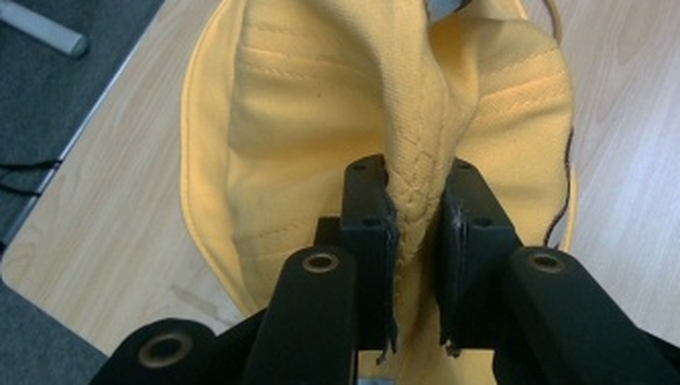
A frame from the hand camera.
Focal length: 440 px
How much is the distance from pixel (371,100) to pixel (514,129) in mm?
47 mm

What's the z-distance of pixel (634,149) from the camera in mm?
349 mm

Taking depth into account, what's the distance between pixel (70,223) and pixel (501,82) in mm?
474 mm

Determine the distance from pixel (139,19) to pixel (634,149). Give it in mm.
1399 mm

